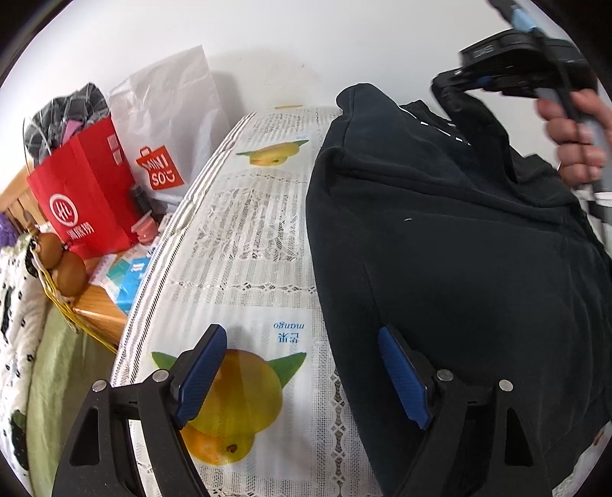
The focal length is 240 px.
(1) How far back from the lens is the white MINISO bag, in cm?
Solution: That's 30.7 centimeters.
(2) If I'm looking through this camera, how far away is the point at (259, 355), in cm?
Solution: Roughly 11.9 centimeters from the viewpoint.
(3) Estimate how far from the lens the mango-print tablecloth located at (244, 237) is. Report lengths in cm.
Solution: It's about 17.4 centimeters away.
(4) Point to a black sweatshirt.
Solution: (440, 248)
